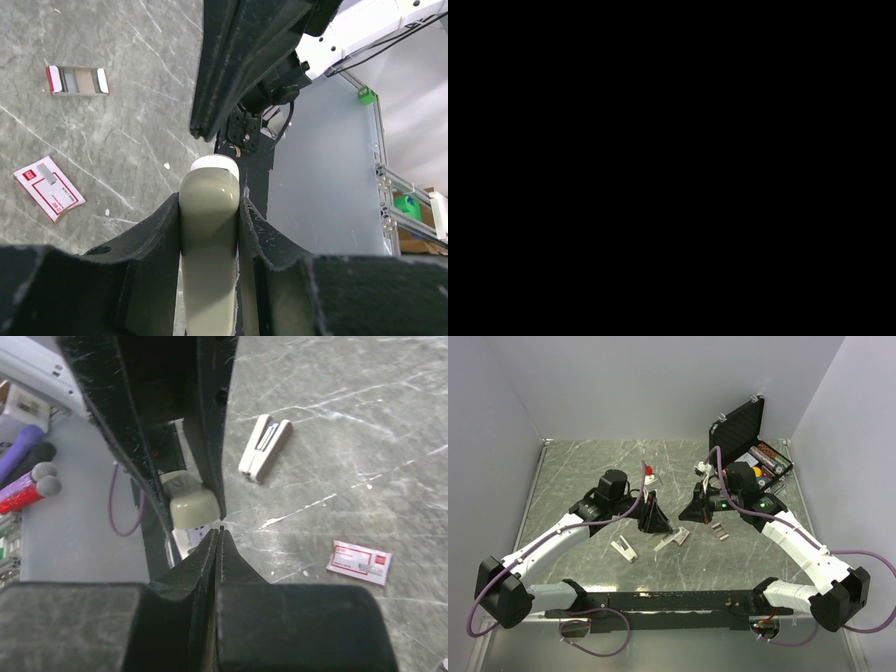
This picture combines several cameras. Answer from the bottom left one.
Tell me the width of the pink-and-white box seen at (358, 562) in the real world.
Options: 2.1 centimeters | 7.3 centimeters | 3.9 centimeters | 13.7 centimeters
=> 3.9 centimeters
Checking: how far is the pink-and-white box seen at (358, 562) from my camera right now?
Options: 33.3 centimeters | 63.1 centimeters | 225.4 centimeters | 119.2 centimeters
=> 33.3 centimeters
